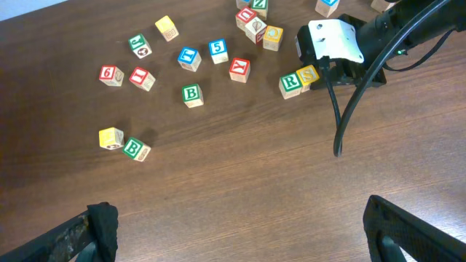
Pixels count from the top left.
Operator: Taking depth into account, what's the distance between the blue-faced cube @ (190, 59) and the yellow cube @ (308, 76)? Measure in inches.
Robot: distance from the blue-faced cube @ (190, 59) to the yellow cube @ (308, 76) is roughly 8 in
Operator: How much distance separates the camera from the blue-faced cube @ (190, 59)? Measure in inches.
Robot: The camera sees the blue-faced cube @ (190, 59) at a depth of 17 in.
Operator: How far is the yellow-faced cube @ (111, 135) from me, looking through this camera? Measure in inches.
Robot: The depth of the yellow-faced cube @ (111, 135) is 16 in.
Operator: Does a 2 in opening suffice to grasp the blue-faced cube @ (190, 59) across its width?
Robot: yes
